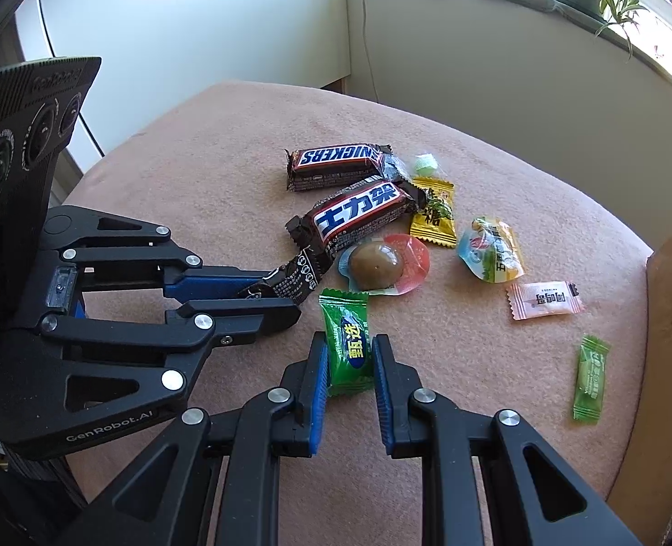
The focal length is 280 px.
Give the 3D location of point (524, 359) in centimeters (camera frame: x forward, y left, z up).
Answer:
(11.2, -9.3, -4.3)

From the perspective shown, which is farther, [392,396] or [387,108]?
[387,108]

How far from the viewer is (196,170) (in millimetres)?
217

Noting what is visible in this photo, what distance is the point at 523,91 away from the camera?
382 mm

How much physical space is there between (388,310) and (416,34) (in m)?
0.629

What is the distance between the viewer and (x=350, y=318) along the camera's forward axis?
12.0 centimetres

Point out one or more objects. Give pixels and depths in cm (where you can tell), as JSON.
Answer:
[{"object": "small green candy", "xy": [589, 377]}, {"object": "pink candy", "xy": [543, 300], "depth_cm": 12.2}, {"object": "yellow candy", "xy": [432, 212], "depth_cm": 15.7}, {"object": "blue-yellow packet", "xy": [494, 249], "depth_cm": 12.9}]

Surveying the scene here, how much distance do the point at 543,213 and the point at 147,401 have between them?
0.238 m

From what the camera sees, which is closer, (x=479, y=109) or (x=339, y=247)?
(x=339, y=247)

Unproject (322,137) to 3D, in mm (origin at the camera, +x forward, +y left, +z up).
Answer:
(220, 13, 115)

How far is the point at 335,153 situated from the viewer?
175mm

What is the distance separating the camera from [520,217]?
0.518ft

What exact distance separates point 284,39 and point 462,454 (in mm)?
656

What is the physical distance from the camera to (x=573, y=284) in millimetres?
123

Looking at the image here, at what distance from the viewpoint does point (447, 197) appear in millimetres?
163

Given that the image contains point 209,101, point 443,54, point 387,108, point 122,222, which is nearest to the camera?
point 122,222

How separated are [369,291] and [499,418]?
86 mm

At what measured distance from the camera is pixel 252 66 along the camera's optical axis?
41.9 cm
